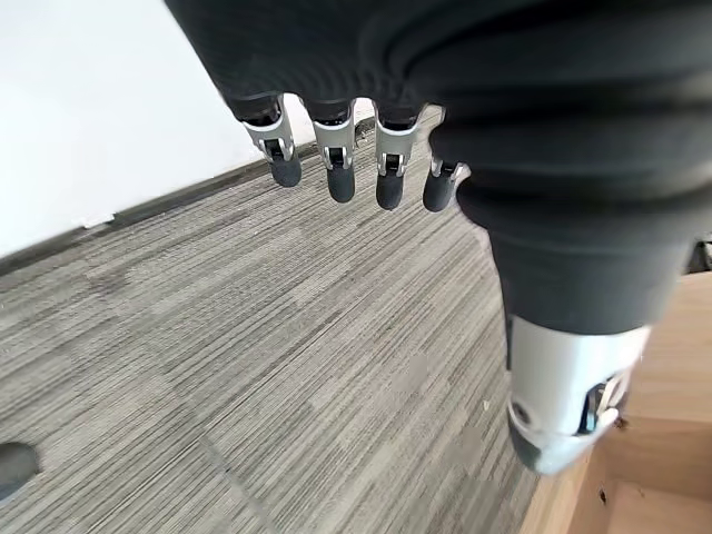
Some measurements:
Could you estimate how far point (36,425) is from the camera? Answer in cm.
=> around 43.3 cm
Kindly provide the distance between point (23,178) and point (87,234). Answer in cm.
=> around 19.1 cm
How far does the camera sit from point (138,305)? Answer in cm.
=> around 52.2 cm
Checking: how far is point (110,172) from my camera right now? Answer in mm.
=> around 407 mm
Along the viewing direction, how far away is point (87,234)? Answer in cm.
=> around 49.9 cm
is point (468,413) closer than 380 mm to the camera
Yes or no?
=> no
